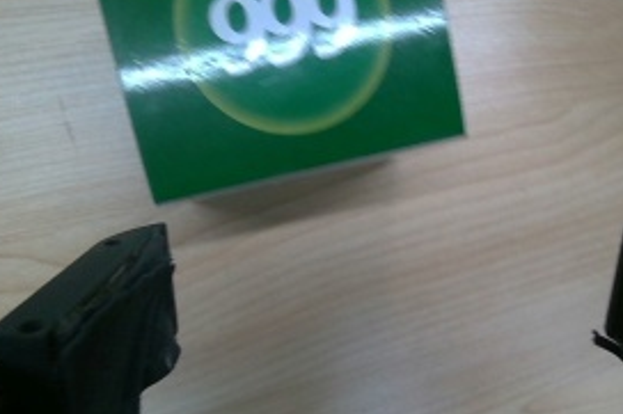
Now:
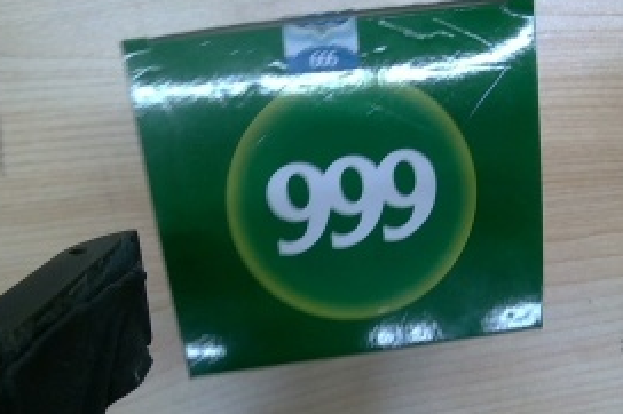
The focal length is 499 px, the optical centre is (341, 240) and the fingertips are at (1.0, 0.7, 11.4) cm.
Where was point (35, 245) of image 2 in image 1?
out of view
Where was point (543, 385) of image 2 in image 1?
[497, 276]
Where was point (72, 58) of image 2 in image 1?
out of view
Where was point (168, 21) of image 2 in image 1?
out of view
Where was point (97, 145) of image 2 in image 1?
[51, 77]
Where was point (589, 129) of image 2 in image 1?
[498, 33]
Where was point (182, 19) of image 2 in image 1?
out of view
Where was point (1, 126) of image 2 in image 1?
out of view
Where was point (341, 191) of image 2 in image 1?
[273, 15]
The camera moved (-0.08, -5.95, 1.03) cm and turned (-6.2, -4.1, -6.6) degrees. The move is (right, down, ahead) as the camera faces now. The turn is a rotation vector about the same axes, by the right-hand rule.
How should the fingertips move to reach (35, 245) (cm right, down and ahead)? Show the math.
In image 1: out of view, so can't triangulate
Depth: about 18.1 cm
Right of the camera = (x - centre x) * depth / focal length = (35 - 341) * 18.1 / 499 = -11.1 cm
Down from the camera = (y - centre y) * depth / focal length = (245 - 240) * 18.1 / 499 = 0.2 cm
From the fingertips = (right, down, depth) - fingertips = (-11.1, 0.2, 18.1) - (1.0, 0.7, 11.4) = (-12.1, -0.5, 6.7) cm
Between the fingers? no
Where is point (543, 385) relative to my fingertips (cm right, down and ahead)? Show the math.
In image 1: (497, 276)
Lens distortion: small
Corrected for the turn = (497, 276) rotated by (6.2, 4.1, 6.6) degrees = (534, 242)
Parallax in y = 242 - 385 = -143 px
Pixels from centre = 242 - 240 = 2 px
Depth = (focal length * move down - pixels from centre * move ahead) / parallax = (499 * (-5.95) - 2 * 1.03) / (-143) = (-2969.05 - 2.06) / (-143) = -2971.11 / (-143) = 20.8 cm
Right of the camera = (x - centre x) * depth / focal length = (543 - 341) * 20.8 / 499 = 8.4 cm
Down from the camera = (y - centre y) * depth / focal length = (385 - 240) * 20.8 / 499 = 6.0 cm
From the fingertips = (right, down, depth) - fingertips = (8.4, 6.0, 20.8) - (1.0, 0.7, 11.4) = (7.4, 5.3, 9.4) cm
Between the fingers? no
